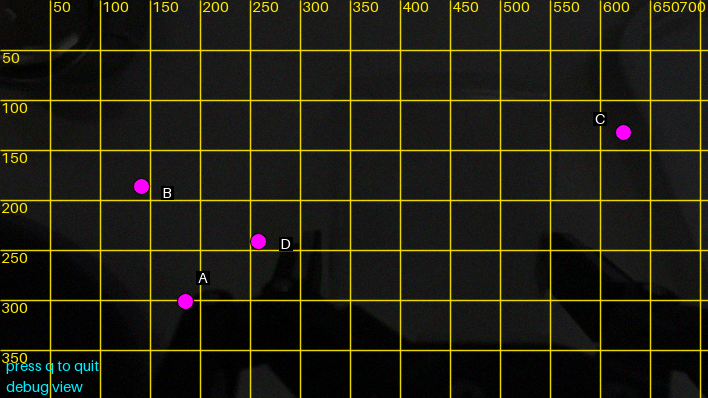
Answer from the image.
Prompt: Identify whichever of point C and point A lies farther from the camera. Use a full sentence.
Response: Comparing point A and point C, the more distant object is point A.

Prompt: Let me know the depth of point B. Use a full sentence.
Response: The estimated depth of point B from the camera is 9.1 inches.

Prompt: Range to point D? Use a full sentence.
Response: The distance from the camera to point D comes out to 9.1 inches.

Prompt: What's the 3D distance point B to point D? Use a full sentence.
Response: In the real scene, point B and point D are separated by 2.9 inches, point to point.

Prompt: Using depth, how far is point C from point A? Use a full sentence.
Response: The distance from point C to point A is 10.0 inches.

